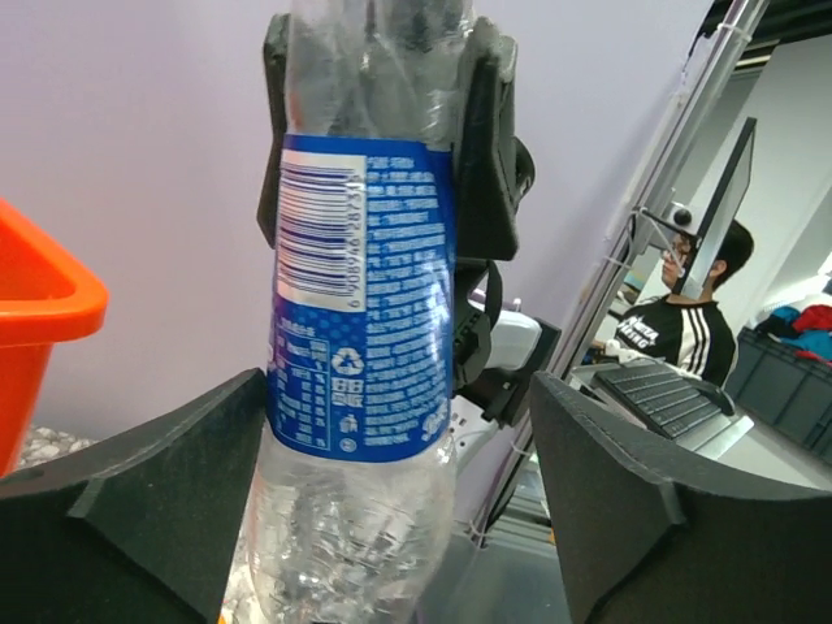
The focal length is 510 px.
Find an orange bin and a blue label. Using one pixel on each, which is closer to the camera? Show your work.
Orange bin: at (53, 302), depth ≈ 27.8 cm
Blue label: at (362, 324), depth ≈ 11.1 cm
Compare the depths: 11.1 < 27.8
Answer: blue label
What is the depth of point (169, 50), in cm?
61.7
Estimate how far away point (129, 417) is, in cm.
76.2
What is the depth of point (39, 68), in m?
0.605
